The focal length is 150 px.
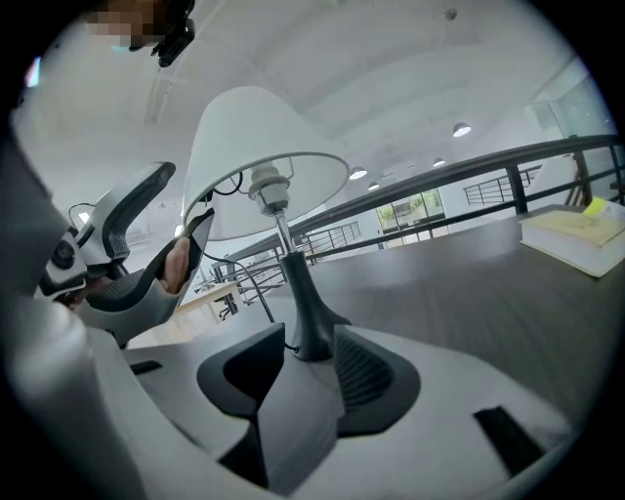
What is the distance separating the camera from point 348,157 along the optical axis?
206.27 inches
